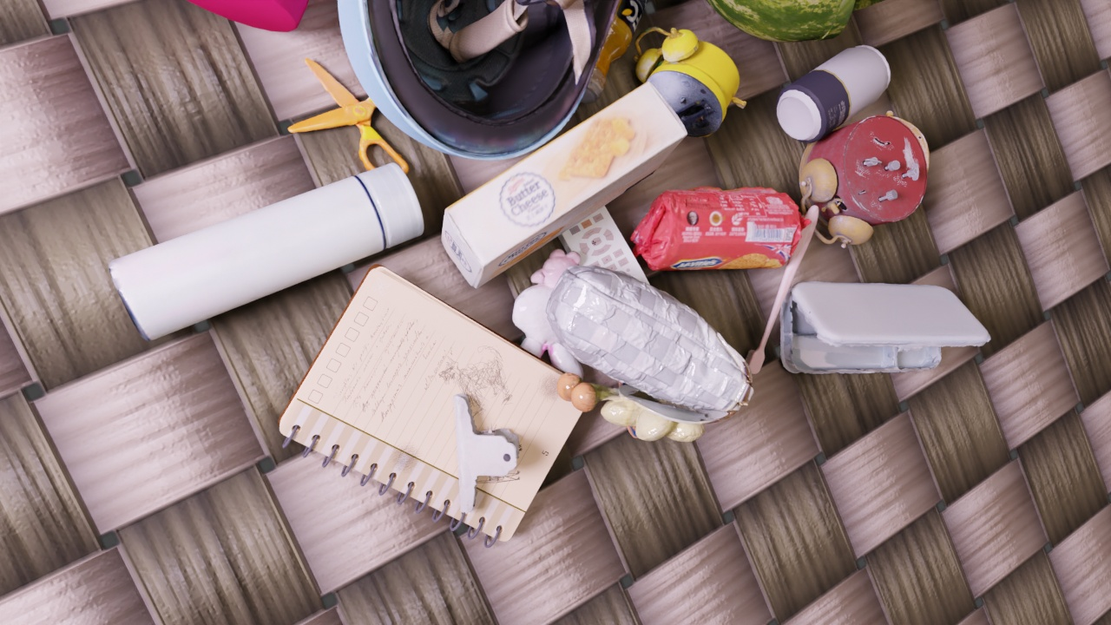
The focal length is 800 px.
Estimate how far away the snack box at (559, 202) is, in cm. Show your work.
Edge pixels: (448, 256), (673, 111)
Actual size parallel to the image plane ≈ 22.8 cm
Apparent size = √((673 − 448)² + (256 − 111)²) = 268 px
Distance from the camera = focal length × actual size ÷ apparent size = 800 × 22.8 ÷ 268 = 68.1 cm
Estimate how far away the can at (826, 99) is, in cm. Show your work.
Edge pixels: (780, 127), (887, 60)
Actual size parallel to the image plane ≈ 13.2 cm
Apparent size = √((887 − 780)² + (127 − 60)²) = 126 px
Distance from the camera = focal length × actual size ÷ apparent size = 800 × 13.2 ÷ 126 = 83.8 cm
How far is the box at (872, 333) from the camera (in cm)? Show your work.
Edge pixels: (780, 330), (987, 330)
Actual size parallel to the image plane ≈ 21.3 cm
Apparent size = 987 − 780 = 207 px
Distance from the camera = focal length × actual size ÷ apparent size = 800 × 21.3 ÷ 207 = 82.3 cm
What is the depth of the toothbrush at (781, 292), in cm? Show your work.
Edge pixels: (815, 206), (751, 374)
Actual size parallel to the image plane ≈ 18.2 cm
Apparent size = √((815 − 751)² + (374 − 206)²) = 180 px
Distance from the camera = focal length × actual size ÷ apparent size = 800 × 18.2 ÷ 180 = 80.9 cm
